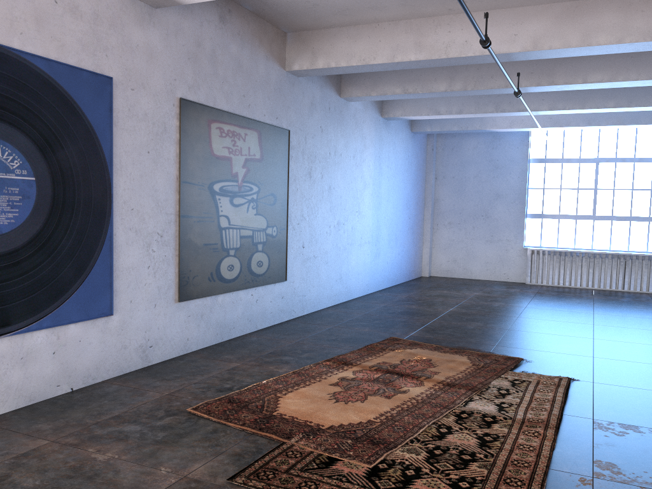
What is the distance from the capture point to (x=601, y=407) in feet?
15.6

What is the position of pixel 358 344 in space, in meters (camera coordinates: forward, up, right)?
(6.79, -1.05, 0.10)

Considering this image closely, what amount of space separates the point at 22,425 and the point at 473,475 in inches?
123

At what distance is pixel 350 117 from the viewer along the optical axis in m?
9.75

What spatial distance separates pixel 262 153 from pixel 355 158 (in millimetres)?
3120

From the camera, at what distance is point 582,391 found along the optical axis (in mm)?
5184

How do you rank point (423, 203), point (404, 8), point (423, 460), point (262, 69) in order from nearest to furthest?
point (423, 460) → point (404, 8) → point (262, 69) → point (423, 203)

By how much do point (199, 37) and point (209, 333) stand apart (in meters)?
3.24

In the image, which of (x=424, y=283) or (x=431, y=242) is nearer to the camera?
(x=424, y=283)

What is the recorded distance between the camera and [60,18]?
14.6 ft

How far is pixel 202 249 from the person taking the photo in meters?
6.24

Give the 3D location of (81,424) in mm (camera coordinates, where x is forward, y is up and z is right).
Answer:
(4053, -1204, -1931)

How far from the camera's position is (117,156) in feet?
16.6

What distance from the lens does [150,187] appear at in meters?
5.48

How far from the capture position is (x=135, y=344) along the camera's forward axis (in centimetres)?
541

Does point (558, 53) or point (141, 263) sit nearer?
point (141, 263)

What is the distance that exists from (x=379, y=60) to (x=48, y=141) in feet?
13.6

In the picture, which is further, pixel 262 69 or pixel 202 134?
pixel 262 69

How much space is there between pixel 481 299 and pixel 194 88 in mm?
6819

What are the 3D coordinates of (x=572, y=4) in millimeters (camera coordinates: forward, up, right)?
(6210, 2776, 2450)

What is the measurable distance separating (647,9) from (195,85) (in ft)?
15.9

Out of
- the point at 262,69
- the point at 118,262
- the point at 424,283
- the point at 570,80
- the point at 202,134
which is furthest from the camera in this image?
the point at 424,283

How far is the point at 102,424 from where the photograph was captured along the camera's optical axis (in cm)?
406
